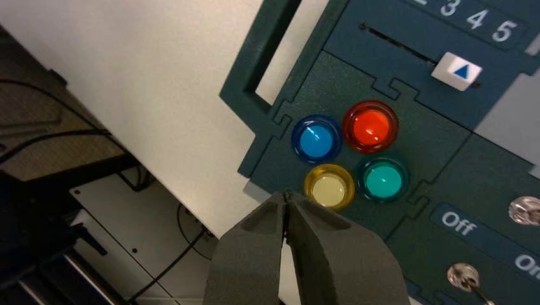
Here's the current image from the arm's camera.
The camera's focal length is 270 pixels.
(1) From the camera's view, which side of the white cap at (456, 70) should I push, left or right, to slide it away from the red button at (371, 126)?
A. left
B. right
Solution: A. left
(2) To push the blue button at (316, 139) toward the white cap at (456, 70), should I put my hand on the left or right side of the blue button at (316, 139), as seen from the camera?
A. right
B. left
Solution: B. left
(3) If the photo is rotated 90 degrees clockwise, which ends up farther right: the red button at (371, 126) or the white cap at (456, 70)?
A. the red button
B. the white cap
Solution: B. the white cap
